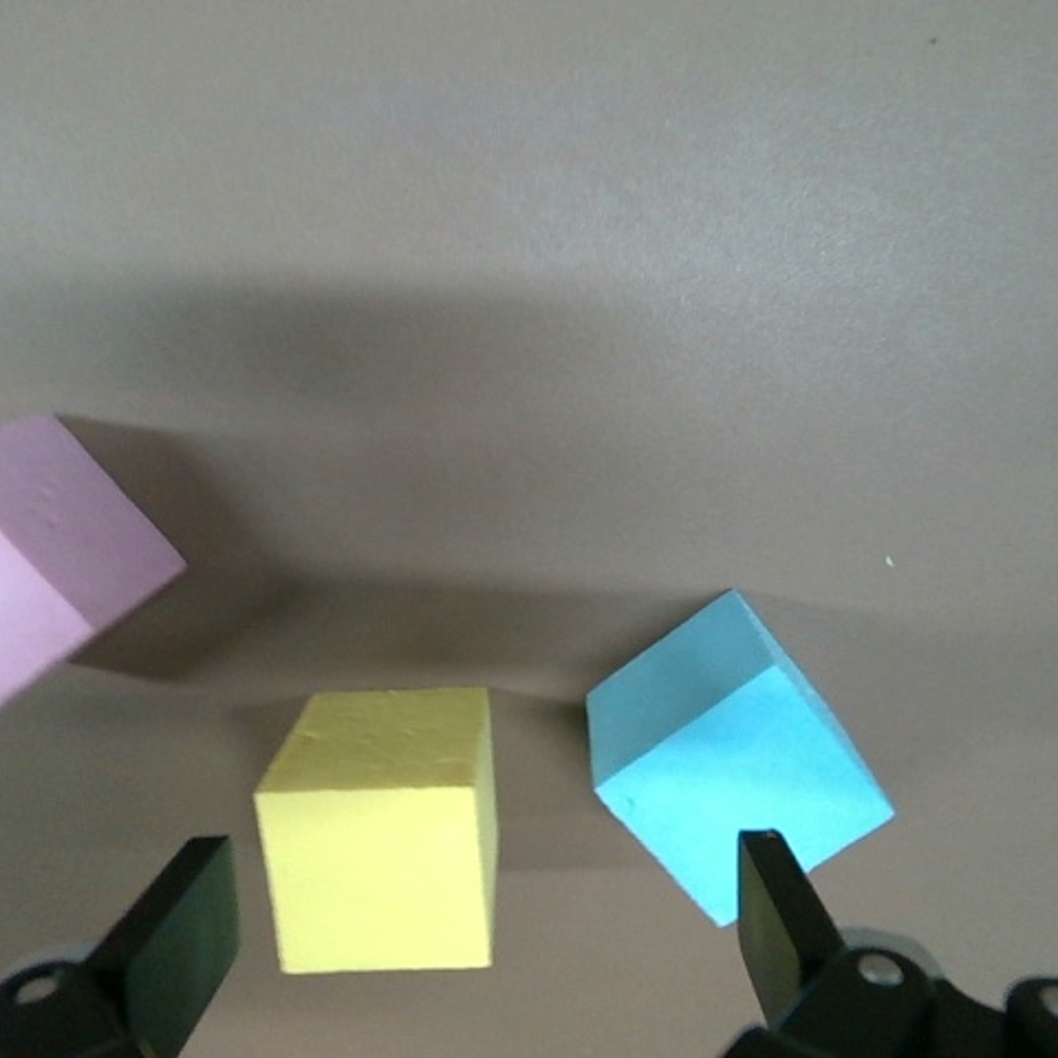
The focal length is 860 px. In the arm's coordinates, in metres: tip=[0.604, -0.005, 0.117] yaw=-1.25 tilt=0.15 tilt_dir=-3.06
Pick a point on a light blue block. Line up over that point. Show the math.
Light blue block: pixel (735, 757)
Going straight down, the gripper lands at: (521, 618)
Error right in the image: about 0.060 m
Error up in the image: about -0.018 m
Image right, in the arm's axes = (cos(yaw), sin(yaw)) = (cos(-1.25), sin(-1.25)) = (0.315, -0.949)
Image up, in the arm's axes = (-sin(yaw), cos(yaw)) = (0.949, 0.315)
Move = error right * image right + error up * image up = 0.060 * (0.315, -0.949) + (-0.018) * (0.949, 0.315) = (0.002, -0.063) m
Goal = tip + move = (0.604, -0.005) + (0.002, -0.063) = (0.606, -0.068) m
Length of the move = sqrt(0.002^2 + (-0.063)^2) = 0.063 m
Lined up already (within 0.02 m)? 0.063 >= 0.02, so no
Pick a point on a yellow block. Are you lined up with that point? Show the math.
Yellow block: pixel (380, 825)
Going straight down, the gripper lands at: (521, 618)
Error right in the image: about -0.036 m
Error up in the image: about -0.036 m
Image right, in the arm's axes = (cos(yaw), sin(yaw)) = (cos(-1.25), sin(-1.25)) = (0.315, -0.949)
Image up, in the arm's axes = (-sin(yaw), cos(yaw)) = (0.949, 0.315)
Move = error right * image right + error up * image up = -0.036 * (0.315, -0.949) + (-0.036) * (0.949, 0.315) = (-0.046, 0.023) m
Goal = tip + move = (0.604, -0.005) + (-0.046, 0.023) = (0.558, 0.018) m
Length of the move = sqrt((-0.046)^2 + 0.023^2) = 0.051 m
Lined up (within 0.02 m)? 0.051 >= 0.02, so no
